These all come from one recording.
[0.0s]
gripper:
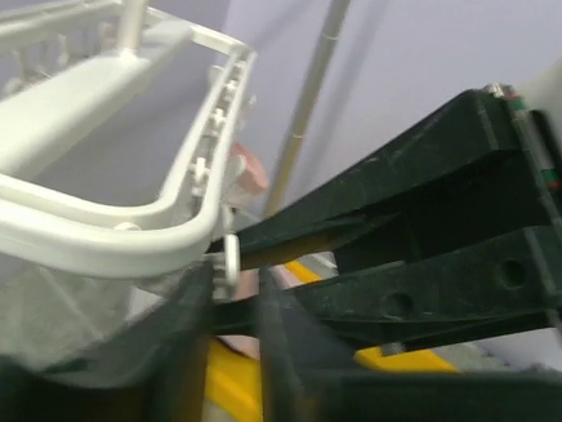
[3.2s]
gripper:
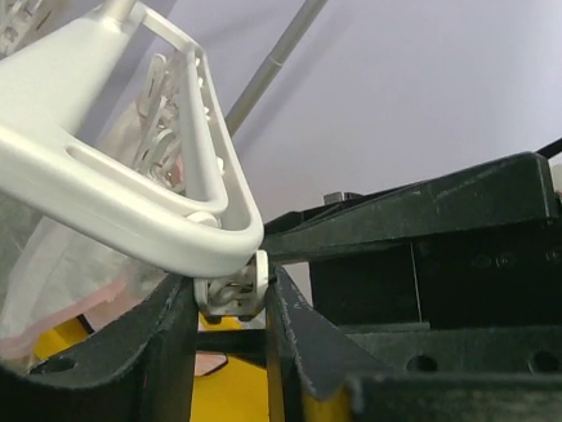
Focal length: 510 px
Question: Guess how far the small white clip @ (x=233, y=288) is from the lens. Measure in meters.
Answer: 0.146 m

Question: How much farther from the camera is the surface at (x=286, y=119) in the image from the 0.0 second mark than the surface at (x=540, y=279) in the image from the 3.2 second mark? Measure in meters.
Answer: 0.697 m

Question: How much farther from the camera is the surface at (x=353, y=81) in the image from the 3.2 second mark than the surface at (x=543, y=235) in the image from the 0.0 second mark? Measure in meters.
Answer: 0.614 m

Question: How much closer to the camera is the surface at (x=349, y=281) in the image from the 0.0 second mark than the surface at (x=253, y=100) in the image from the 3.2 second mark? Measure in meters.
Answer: 0.460 m

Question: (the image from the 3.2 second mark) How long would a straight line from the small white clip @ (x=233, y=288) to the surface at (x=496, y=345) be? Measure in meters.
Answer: 0.079 m

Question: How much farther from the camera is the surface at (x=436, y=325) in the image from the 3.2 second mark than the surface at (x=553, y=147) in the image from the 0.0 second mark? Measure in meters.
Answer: 0.028 m

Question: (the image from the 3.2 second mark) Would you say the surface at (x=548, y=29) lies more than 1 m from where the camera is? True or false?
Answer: False

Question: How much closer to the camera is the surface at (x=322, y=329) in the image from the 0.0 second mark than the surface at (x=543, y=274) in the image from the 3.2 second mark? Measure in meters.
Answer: 0.064 m

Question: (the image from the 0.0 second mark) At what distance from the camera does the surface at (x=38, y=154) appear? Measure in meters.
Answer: 0.143 m

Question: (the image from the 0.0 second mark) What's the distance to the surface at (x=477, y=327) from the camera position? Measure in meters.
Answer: 0.154 m

